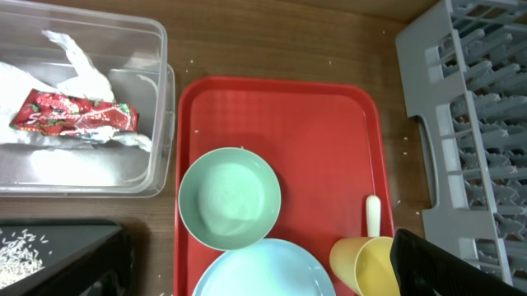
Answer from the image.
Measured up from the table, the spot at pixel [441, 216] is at 0.03 m.
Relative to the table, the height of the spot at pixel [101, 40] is 0.06 m.
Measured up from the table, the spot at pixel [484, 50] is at 0.03 m.
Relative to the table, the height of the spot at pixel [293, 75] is 0.00 m.
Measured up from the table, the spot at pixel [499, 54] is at 0.03 m.
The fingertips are 0.27 m off the table.
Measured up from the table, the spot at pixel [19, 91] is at 0.03 m.
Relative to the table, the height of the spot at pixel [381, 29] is 0.00 m.
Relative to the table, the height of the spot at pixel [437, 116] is 0.05 m.
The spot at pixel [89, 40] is 0.06 m above the table.
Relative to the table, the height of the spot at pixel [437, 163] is 0.04 m.
